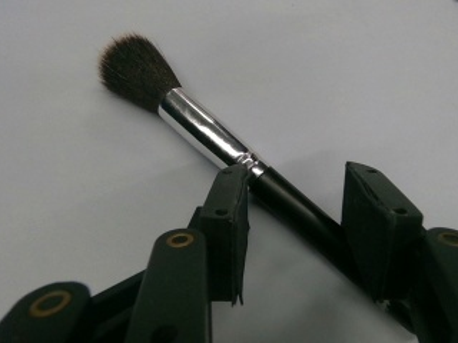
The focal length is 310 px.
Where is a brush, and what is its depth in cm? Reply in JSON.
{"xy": [135, 72], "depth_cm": 10.5}
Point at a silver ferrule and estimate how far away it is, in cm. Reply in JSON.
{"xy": [182, 112], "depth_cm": 11.1}
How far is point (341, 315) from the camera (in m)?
0.104
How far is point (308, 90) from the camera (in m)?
0.135
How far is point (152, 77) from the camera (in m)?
0.105
